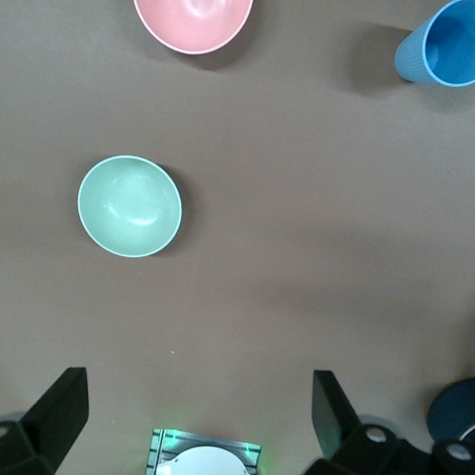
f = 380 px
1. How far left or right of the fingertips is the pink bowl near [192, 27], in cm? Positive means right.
-3.1
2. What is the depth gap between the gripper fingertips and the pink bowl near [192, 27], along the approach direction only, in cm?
33.4
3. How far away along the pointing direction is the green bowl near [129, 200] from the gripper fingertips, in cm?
38.8
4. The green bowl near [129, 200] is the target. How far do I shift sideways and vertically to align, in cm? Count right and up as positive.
(-12.6, 7.0)
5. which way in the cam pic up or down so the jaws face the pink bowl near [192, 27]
up
